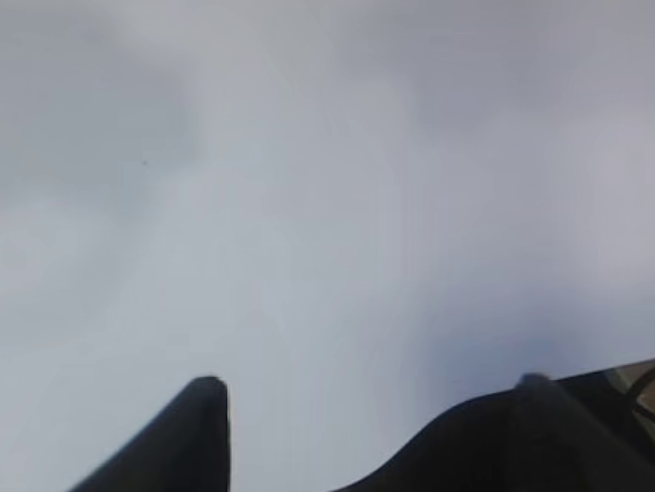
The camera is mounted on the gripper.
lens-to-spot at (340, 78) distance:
245mm
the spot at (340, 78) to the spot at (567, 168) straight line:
92mm
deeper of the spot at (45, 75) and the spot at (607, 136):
the spot at (607, 136)
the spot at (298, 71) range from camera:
242mm
